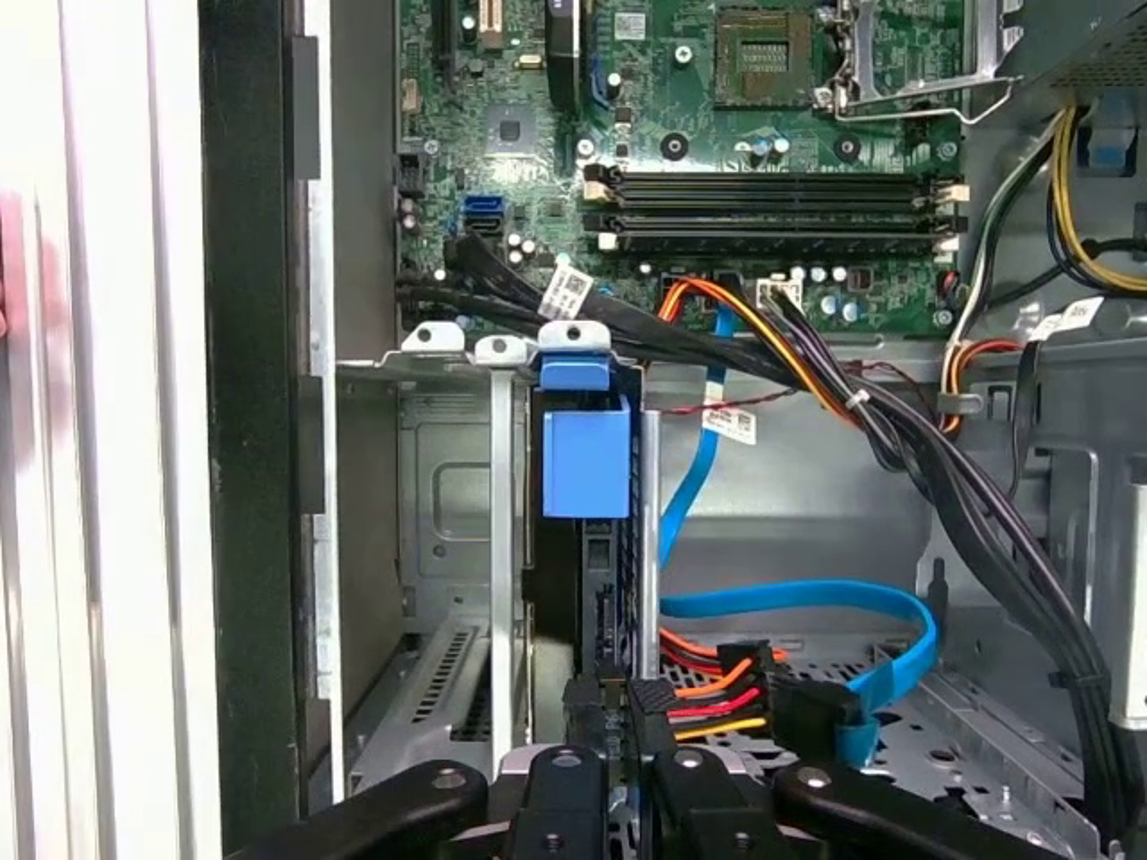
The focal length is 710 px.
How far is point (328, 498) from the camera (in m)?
0.166
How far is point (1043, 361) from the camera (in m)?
0.245
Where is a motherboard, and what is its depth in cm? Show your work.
Position in the image: (638, 144)
Edge pixels: (398, 163), (959, 168)
Size in pixels = sqrt((959 - 398)^2 + (168 - 163)^2) = 561 px
True size: about 24.3 cm
Depth = focal length * true size / size in pixels = 710 * 24.3 / 561 = 30.8 cm
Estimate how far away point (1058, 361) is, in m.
0.240
